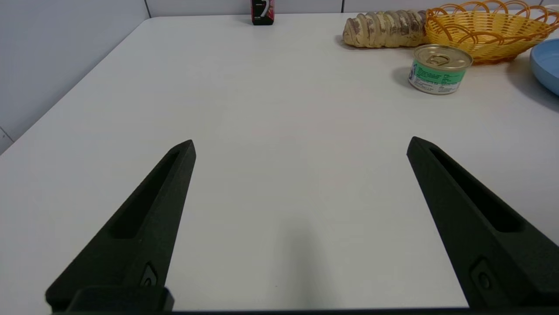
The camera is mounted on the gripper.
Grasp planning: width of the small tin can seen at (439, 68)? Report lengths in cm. 5.8 cm
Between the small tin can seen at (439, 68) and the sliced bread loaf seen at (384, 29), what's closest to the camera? the small tin can
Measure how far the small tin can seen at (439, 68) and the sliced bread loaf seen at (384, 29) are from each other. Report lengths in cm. 14.4 cm
